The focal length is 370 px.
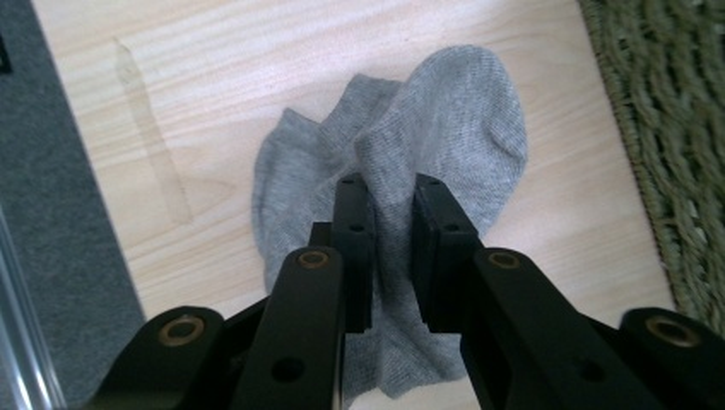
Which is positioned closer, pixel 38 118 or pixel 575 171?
pixel 575 171

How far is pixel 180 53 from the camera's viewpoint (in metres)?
0.168

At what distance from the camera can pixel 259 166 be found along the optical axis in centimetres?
16.7

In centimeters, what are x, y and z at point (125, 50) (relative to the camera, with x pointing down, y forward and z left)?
(-7.1, 16.8, 10.8)

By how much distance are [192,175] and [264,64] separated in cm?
6.0

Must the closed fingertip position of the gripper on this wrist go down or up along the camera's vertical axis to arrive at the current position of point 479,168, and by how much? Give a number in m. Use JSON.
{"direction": "up", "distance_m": 0.022}

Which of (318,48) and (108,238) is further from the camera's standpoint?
(108,238)

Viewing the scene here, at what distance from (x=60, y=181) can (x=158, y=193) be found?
0.843 metres

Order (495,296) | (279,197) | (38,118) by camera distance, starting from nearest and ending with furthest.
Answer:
(495,296), (279,197), (38,118)

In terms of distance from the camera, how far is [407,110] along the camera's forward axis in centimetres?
10.2

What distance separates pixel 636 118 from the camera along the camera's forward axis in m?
0.161

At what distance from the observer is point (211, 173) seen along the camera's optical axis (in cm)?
16.9

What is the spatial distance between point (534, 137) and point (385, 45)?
8.0 cm

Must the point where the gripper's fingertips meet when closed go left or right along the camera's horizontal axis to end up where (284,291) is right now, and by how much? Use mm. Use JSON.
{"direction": "left", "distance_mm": 23}

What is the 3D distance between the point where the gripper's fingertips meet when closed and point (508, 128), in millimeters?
63

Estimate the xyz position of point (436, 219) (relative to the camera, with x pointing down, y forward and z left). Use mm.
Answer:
(3, 87, -17)

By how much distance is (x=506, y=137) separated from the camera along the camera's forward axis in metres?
0.139

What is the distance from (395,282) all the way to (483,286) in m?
0.039

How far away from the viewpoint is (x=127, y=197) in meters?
0.169

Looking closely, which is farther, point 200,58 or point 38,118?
point 38,118

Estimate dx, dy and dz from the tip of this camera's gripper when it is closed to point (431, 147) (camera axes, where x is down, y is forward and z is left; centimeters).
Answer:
(-2.8, 1.8, -1.5)

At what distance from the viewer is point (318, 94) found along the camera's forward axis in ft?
0.554

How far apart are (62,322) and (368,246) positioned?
1010 millimetres

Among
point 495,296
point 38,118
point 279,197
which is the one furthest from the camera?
point 38,118

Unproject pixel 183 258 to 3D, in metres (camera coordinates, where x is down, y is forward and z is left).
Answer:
(0.025, 0.170, 0.082)

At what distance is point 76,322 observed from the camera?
2.654ft

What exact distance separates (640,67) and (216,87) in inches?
7.08
